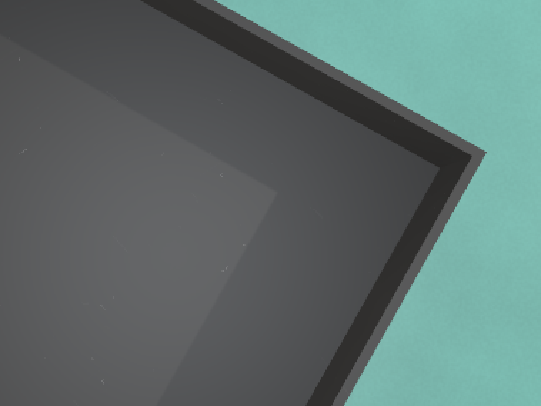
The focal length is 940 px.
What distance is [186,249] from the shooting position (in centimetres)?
23.4

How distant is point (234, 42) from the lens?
222mm

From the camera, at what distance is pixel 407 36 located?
0.788 ft

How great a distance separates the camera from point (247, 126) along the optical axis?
23.5cm

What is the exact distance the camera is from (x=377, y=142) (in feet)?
0.774

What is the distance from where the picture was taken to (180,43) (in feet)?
0.773
